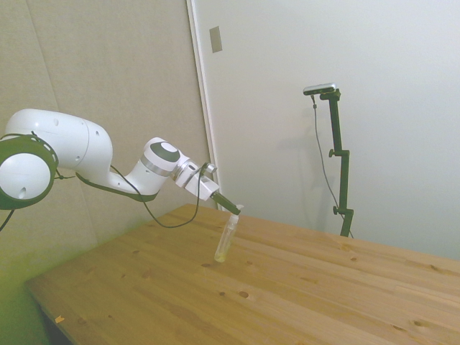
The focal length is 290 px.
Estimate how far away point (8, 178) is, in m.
0.404
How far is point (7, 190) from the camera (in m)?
0.407
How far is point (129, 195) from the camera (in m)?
0.772
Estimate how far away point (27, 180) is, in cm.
42.2
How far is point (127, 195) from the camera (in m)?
0.771
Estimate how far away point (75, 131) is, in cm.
54.6
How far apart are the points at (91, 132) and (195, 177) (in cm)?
30.5
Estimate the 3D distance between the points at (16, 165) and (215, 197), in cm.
53.4
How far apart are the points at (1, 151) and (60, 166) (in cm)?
15.8
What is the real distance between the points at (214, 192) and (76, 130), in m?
0.427
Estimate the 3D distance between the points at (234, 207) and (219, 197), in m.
0.056
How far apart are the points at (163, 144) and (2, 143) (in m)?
0.413
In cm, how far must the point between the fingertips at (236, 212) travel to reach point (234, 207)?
2.1
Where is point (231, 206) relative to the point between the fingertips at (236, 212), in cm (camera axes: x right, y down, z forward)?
-1.6, -1.9, -1.1
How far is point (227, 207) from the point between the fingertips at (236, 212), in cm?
3.6
